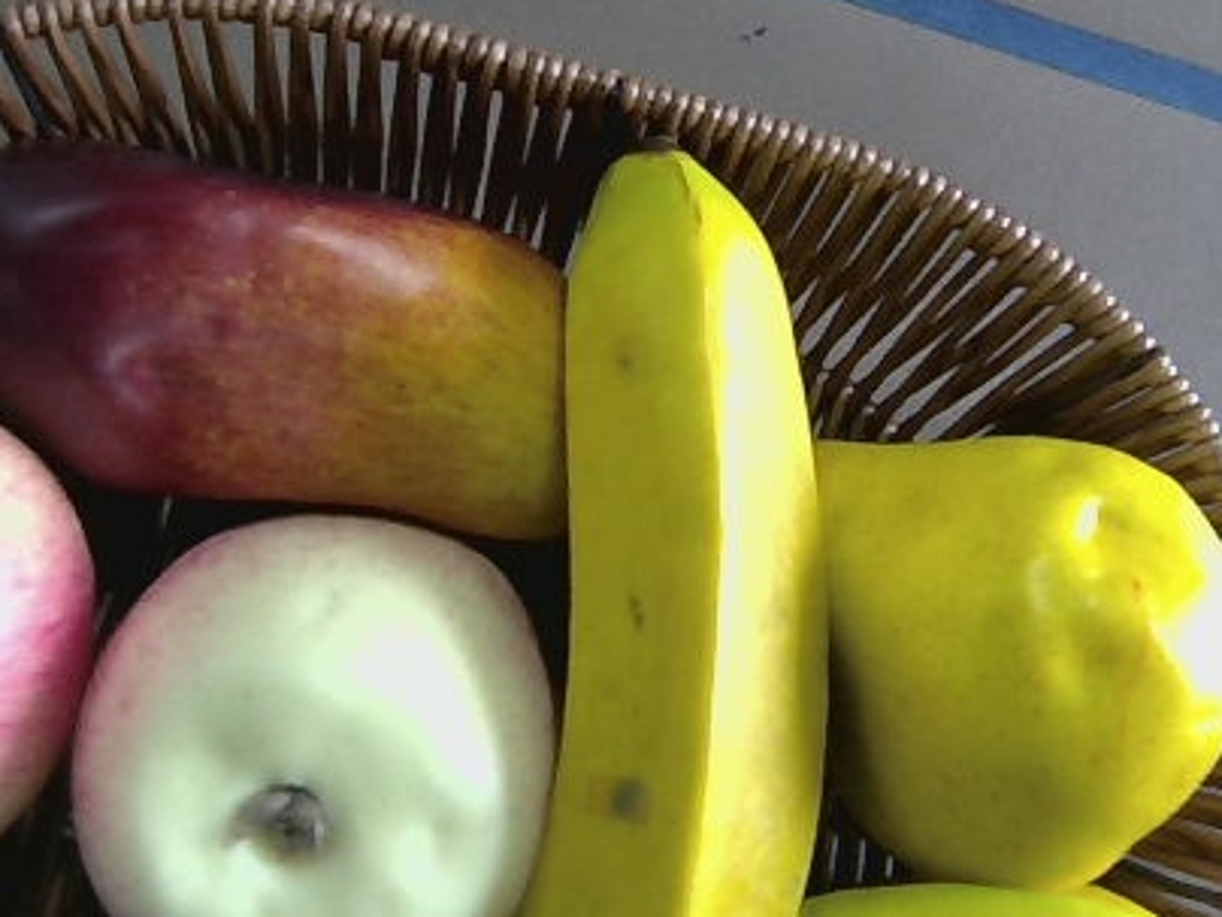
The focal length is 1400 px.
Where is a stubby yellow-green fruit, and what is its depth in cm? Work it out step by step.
Pixel: (1039, 594)
Edge pixels: (1029, 435), (1045, 886)
Span in pixels = sqrt((1045 - 1029)^2 + (886 - 435)^2) = 451 px
Actual span: about 6.9 cm
Depth = focal length * actual span / span in pixels = 1400 * 6.9 / 451 = 21.4 cm
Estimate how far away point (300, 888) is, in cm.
19.6
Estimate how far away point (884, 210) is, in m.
0.250
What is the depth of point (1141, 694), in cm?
20.3
